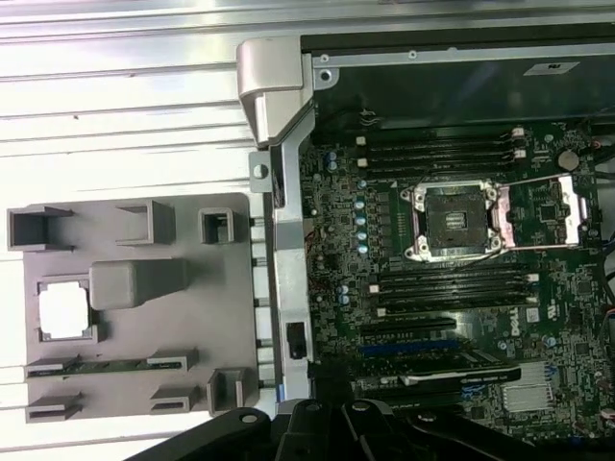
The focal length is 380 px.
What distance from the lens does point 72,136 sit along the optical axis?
375mm

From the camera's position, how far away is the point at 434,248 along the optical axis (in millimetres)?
357

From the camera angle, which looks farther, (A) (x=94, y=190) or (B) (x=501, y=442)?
(A) (x=94, y=190)

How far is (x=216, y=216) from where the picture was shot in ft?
1.127

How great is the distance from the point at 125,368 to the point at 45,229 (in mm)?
154

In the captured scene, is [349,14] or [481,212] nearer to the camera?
[481,212]

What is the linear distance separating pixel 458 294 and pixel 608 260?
0.162m

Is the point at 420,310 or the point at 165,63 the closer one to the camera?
the point at 420,310

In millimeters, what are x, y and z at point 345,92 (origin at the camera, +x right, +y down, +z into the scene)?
(28, -100, 265)

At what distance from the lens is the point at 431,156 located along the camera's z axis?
36.3 cm

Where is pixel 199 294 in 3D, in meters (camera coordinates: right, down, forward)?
(-0.102, 0.056, 0.365)

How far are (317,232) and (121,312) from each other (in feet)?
0.663

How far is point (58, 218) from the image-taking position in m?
0.364

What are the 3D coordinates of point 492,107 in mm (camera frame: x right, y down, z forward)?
(160, -111, 325)

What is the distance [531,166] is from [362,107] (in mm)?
188

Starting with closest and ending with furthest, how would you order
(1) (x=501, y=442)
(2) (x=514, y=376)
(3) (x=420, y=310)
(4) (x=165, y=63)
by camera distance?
1. (1) (x=501, y=442)
2. (2) (x=514, y=376)
3. (3) (x=420, y=310)
4. (4) (x=165, y=63)

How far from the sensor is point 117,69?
37.8 centimetres

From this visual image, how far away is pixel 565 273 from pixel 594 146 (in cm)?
12.3

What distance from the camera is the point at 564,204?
0.315 meters

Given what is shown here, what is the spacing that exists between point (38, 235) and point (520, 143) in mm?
455

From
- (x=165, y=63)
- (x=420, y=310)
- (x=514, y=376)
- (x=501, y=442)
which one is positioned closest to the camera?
(x=501, y=442)

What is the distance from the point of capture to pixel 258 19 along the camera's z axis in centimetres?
38.4

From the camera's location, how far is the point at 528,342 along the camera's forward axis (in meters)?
0.359
